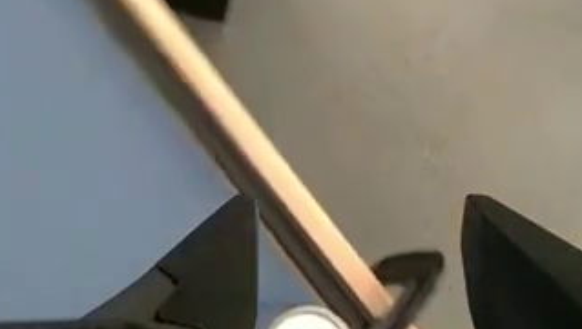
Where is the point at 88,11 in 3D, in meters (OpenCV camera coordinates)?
(-0.166, -0.125, 0.485)

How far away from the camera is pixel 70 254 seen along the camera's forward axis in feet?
1.47

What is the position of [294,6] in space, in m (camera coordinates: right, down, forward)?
(0.011, -0.404, 1.497)

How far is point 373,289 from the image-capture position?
0.48 metres

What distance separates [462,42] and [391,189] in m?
0.47

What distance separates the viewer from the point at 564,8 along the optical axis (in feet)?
5.49

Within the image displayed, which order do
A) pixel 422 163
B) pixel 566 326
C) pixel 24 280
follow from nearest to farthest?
pixel 566 326 < pixel 24 280 < pixel 422 163

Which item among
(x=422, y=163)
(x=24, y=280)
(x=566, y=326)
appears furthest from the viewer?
(x=422, y=163)

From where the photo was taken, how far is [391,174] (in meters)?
1.44

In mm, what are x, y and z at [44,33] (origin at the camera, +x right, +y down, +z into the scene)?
(-197, -105, 474)

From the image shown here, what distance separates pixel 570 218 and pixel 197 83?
1326 mm

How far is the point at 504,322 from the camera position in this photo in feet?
0.29

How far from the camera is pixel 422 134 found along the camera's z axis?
1.48 m

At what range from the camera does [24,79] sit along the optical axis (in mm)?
464

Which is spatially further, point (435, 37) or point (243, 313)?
point (435, 37)

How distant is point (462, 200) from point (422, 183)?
11.1 cm

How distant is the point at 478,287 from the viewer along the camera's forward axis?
0.314 feet

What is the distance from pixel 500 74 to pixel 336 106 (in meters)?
0.48

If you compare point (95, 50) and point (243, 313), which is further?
point (95, 50)

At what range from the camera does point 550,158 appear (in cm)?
154.7

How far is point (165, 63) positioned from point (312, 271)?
204mm

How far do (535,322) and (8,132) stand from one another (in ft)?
1.48

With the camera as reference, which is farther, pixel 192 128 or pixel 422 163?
pixel 422 163
